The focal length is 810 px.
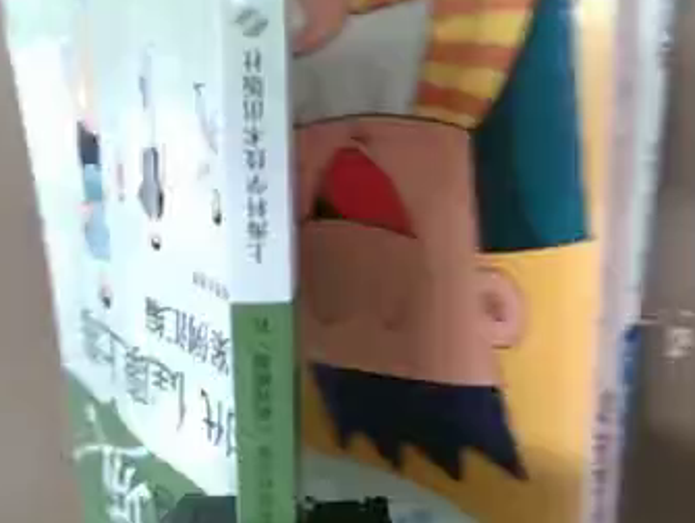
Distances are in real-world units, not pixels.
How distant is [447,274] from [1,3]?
0.237 metres

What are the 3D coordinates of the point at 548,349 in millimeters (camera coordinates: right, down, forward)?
(43, 19, 173)

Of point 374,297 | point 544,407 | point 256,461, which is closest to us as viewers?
point 256,461

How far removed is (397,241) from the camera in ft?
0.629

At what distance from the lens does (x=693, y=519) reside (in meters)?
0.189

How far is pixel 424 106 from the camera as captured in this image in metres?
0.178

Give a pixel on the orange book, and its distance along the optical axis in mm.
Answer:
(494, 299), 179 mm

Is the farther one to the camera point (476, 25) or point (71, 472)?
point (71, 472)

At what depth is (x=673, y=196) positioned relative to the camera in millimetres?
175

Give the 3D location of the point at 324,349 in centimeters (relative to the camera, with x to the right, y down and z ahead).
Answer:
(-0.6, 2.4, 21.4)

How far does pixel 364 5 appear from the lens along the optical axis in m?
0.182

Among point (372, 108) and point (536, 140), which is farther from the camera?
point (372, 108)

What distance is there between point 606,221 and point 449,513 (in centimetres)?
8.6

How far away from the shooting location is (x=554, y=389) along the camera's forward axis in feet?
0.572

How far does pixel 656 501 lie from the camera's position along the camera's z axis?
193 mm

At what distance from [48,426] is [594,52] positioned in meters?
0.320

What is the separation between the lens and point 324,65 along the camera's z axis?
0.633 feet

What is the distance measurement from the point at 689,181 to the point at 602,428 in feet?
0.186
